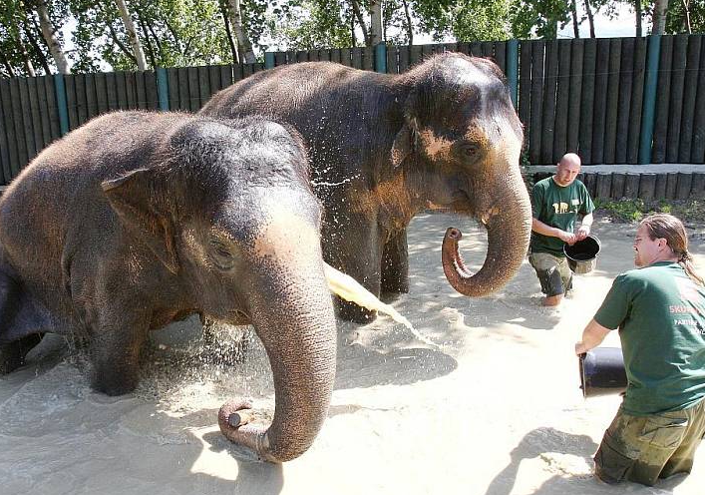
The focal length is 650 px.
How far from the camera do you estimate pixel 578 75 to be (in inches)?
419

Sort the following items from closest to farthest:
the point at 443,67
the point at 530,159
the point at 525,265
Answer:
the point at 443,67
the point at 525,265
the point at 530,159

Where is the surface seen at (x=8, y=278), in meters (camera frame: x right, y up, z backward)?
(-2.33, -0.21, -4.39)

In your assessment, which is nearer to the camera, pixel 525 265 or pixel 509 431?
pixel 509 431

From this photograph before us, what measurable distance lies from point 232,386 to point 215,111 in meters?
1.96

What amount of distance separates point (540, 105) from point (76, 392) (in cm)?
900

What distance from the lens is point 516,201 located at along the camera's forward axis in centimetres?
420

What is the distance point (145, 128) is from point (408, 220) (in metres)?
2.02

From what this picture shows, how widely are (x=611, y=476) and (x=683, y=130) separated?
9.23 m

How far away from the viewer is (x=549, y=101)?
10811 mm

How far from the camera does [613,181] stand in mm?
9861

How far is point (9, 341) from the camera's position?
14.2 ft

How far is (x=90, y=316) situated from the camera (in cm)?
370

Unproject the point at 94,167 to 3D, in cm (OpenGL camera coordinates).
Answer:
(-149, 46, -374)

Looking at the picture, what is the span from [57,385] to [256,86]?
2.44m

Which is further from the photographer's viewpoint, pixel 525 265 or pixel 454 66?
pixel 525 265

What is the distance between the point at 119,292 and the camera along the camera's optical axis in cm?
353

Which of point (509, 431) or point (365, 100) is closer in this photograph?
point (509, 431)

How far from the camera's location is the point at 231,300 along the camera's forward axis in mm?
2874

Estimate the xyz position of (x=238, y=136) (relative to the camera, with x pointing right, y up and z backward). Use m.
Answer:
(-0.51, 0.50, -2.93)

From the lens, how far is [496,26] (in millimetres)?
28725

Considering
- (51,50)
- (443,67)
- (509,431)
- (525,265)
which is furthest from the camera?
(51,50)

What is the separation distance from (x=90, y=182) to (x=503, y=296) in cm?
359
